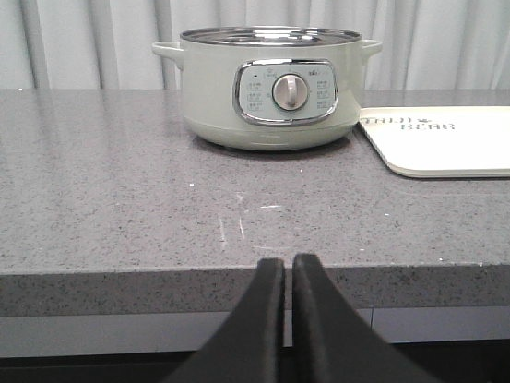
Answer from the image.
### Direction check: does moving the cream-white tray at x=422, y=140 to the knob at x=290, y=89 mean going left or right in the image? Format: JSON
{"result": "left"}

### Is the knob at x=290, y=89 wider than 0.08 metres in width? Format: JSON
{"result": false}

